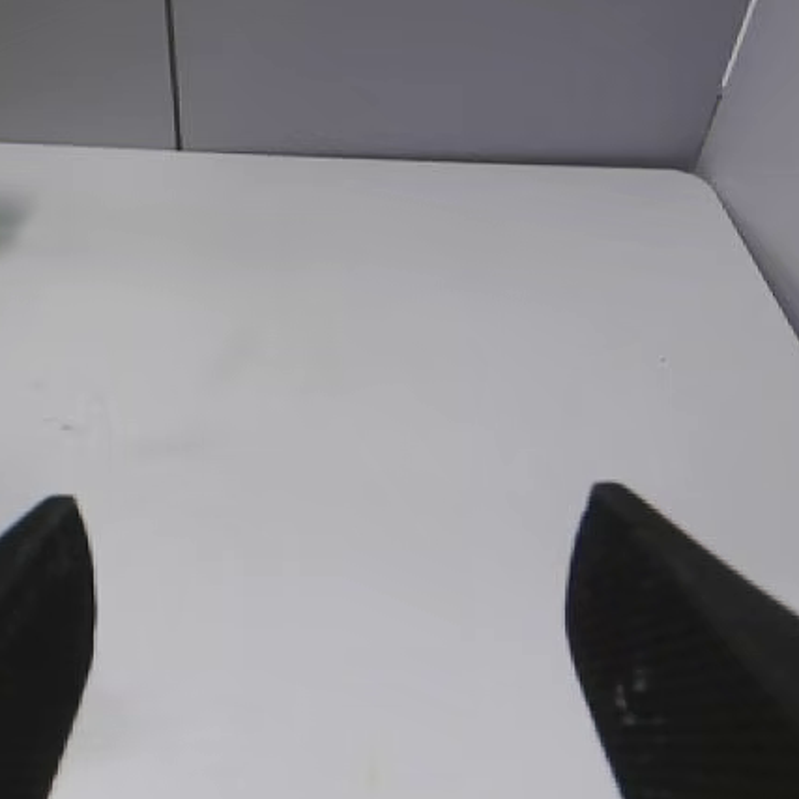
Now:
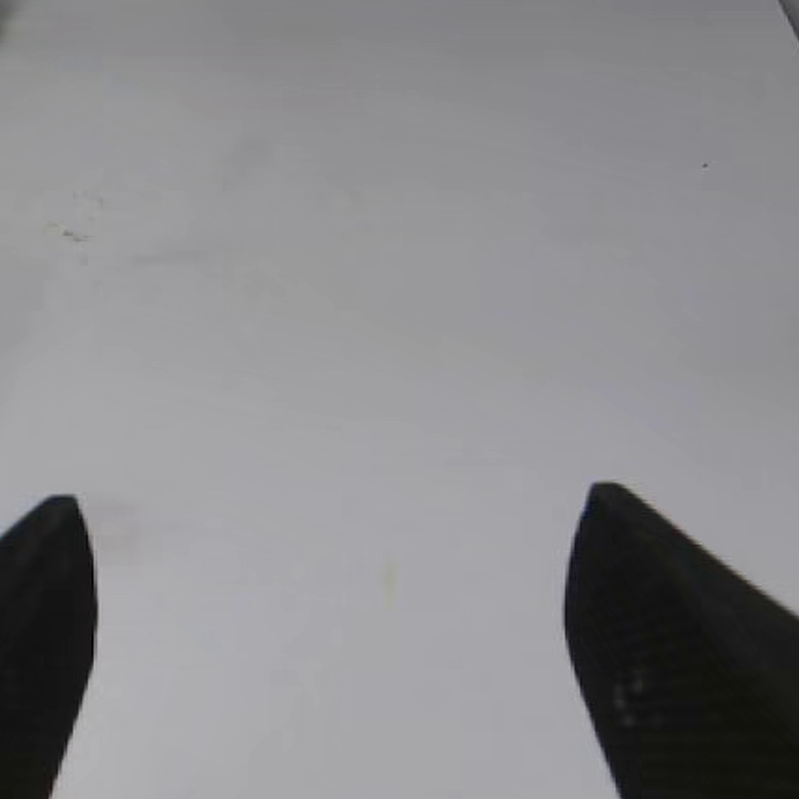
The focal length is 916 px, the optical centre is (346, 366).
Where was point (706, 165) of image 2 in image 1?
[663, 357]
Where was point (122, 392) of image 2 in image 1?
[111, 583]
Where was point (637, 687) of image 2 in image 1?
on the gripper
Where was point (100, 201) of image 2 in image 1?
[96, 395]
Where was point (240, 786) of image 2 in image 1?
out of view
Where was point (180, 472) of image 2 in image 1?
[165, 665]
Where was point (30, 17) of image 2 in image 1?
[38, 225]
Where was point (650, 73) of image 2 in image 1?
[607, 272]
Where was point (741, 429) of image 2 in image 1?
hidden
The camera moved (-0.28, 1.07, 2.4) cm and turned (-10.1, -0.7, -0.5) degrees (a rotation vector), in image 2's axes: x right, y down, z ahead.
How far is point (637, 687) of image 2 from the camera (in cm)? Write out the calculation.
Match in image 1: it moves with the camera, so can't triangulate
Depth by eye ≈ 10.1 cm
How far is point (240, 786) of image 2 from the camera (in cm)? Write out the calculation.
Match in image 1: out of view, so can't triangulate
Depth by eye ≈ 29.3 cm
